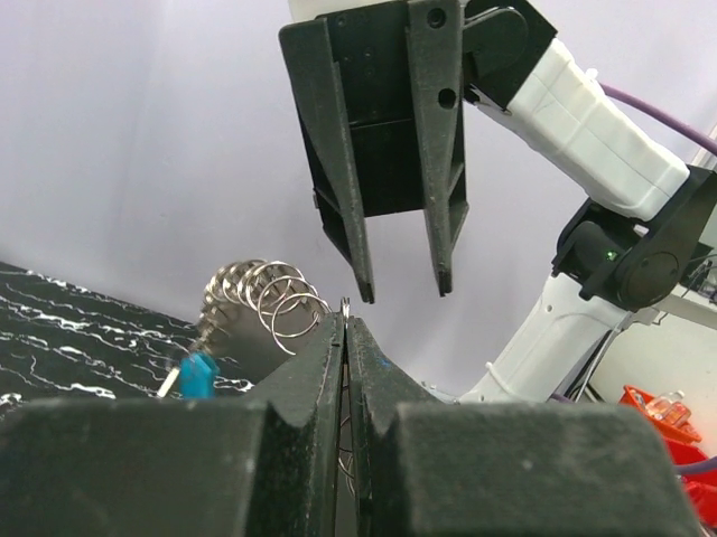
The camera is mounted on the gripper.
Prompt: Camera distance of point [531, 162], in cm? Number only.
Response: 65.1

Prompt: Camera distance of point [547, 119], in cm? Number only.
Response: 31.5

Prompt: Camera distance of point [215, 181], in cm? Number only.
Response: 65.6

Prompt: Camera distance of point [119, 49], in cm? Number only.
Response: 59.0

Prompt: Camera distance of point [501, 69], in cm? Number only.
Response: 28.4

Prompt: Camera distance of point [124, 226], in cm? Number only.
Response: 68.4

